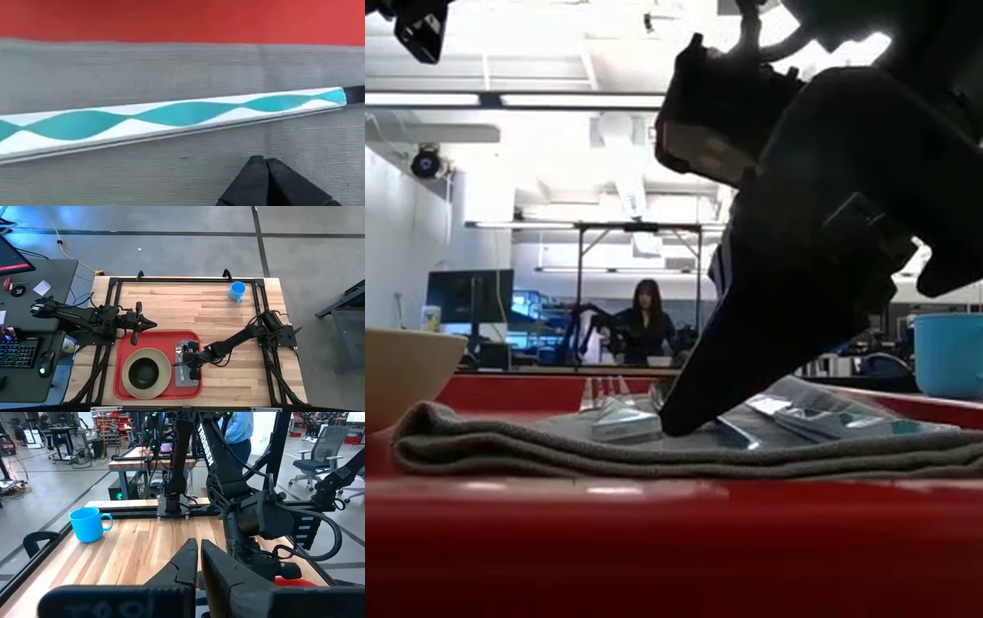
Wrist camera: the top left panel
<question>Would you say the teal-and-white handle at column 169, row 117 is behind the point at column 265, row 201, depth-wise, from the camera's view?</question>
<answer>Yes.</answer>
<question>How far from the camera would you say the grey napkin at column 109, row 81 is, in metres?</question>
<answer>0.138 m.</answer>
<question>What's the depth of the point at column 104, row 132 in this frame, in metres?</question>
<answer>0.123 m.</answer>
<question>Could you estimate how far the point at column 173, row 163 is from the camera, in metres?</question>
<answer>0.123 m.</answer>
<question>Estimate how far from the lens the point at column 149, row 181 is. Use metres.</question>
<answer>0.122 m.</answer>
